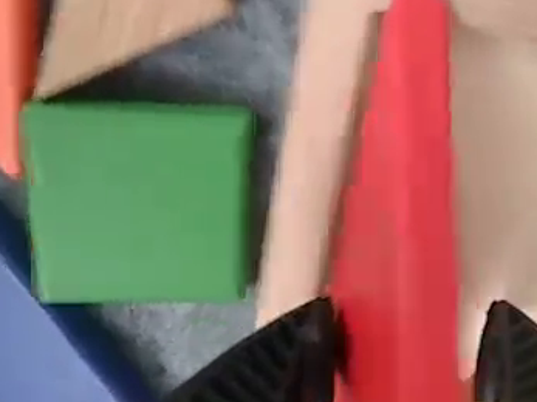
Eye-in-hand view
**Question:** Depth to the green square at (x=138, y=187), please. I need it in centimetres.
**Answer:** 12 cm.

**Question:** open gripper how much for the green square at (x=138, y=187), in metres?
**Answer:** 0.04 m.

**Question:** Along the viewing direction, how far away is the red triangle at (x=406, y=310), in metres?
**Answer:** 0.10 m.

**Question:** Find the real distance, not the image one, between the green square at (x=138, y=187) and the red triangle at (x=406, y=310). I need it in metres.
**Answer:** 0.05 m.

